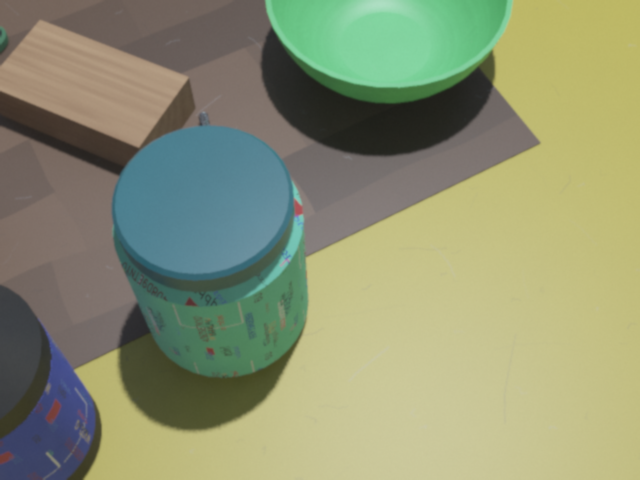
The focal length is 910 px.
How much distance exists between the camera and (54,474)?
41.0 cm

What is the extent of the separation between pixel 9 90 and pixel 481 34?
0.278 m

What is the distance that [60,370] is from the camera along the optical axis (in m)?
0.383

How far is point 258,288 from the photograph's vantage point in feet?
1.270

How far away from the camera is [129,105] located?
51.3 centimetres

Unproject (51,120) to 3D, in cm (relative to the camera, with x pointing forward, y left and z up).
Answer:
(52.2, 15.5, 6.9)

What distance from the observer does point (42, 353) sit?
1.178ft

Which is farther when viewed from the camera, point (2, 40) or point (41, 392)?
point (2, 40)

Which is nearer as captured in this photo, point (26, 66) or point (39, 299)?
point (39, 299)

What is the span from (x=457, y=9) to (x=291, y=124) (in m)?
0.129

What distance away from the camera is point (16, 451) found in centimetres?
37.1

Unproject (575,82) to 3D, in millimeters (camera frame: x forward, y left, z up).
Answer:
(554, -156, 96)

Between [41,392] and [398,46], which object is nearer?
[41,392]

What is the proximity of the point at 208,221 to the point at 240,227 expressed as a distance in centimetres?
1.4

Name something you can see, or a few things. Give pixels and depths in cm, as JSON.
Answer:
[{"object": "block", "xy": [91, 93], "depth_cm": 51.8}]

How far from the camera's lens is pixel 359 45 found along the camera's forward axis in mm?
565

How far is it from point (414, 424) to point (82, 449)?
0.160 meters

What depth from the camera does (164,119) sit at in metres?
0.515
